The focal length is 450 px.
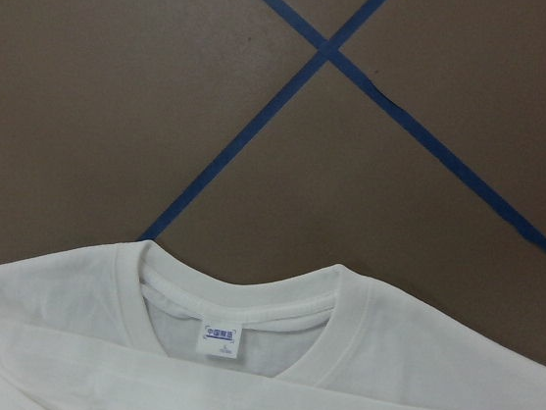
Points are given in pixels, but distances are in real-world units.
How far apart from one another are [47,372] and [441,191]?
314mm

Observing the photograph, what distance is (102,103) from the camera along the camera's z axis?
0.366 meters

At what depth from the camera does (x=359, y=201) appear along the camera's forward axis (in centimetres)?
32.6

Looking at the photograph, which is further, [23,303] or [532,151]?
[23,303]

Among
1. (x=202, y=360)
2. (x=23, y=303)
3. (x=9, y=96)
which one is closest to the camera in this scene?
(x=202, y=360)

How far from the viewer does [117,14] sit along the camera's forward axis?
37.2 cm

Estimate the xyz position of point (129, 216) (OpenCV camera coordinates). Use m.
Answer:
(-0.112, 0.009, 0.352)

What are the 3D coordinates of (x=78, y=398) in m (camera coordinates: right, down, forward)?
(-0.141, 0.141, 0.327)

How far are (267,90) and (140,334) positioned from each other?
0.205 meters

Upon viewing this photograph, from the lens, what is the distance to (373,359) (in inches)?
12.12

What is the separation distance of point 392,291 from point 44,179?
28.5cm

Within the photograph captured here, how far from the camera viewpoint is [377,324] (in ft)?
1.009

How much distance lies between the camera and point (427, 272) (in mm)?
314

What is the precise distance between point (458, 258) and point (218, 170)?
18.3cm

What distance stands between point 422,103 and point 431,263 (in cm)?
11.3

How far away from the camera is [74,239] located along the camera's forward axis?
1.173 feet

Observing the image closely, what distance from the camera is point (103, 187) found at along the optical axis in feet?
1.176

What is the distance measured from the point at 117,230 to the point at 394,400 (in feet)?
0.778

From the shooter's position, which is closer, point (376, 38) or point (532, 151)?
point (532, 151)

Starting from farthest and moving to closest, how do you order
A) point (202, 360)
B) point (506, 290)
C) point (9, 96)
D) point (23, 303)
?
point (9, 96) → point (23, 303) → point (202, 360) → point (506, 290)

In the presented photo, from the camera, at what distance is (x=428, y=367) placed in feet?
0.994

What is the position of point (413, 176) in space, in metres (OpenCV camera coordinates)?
(0.099, -0.020, 0.322)

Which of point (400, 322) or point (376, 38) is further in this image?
point (376, 38)
